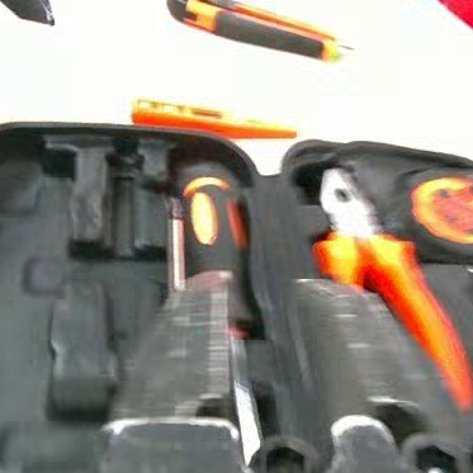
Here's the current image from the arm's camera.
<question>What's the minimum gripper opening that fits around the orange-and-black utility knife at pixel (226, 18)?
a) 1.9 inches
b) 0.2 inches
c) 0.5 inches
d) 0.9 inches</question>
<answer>d) 0.9 inches</answer>
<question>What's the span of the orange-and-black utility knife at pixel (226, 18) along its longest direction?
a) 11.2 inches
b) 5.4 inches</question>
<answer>b) 5.4 inches</answer>
